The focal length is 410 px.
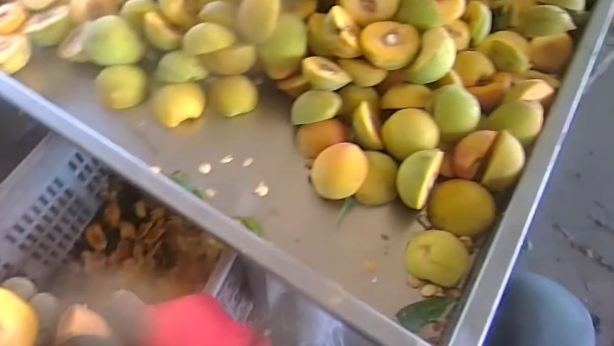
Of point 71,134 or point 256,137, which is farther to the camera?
point 256,137

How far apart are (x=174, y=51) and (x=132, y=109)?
9.3cm

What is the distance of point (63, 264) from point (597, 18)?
0.950 m

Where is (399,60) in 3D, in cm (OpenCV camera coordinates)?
(10.3, -12.6, 46.2)

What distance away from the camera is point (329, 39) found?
1.551 ft

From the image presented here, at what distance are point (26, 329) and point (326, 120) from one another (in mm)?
343

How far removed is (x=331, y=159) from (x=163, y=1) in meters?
0.292

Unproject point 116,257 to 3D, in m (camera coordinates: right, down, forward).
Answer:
(-0.356, 0.158, 0.773)

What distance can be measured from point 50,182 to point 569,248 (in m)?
0.975

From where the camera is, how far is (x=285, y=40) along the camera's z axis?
0.482 metres

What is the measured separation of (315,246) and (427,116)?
0.623 ft

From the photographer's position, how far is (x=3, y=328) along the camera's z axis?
312 millimetres

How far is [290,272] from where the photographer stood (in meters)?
0.359

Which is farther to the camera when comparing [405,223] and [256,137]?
[256,137]

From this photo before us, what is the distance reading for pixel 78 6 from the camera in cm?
56.1

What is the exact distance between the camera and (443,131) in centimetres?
47.1

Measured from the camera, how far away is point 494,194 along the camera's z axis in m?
0.446

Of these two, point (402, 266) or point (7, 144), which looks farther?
point (7, 144)

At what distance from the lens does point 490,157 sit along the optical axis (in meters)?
0.446

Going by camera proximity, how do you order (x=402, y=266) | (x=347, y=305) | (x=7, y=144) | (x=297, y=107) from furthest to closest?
(x=7, y=144) > (x=297, y=107) > (x=402, y=266) > (x=347, y=305)

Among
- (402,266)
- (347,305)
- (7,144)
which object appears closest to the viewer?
(347,305)

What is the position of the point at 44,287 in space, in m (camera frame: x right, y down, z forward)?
(-0.463, 0.201, 0.730)

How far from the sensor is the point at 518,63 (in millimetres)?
507
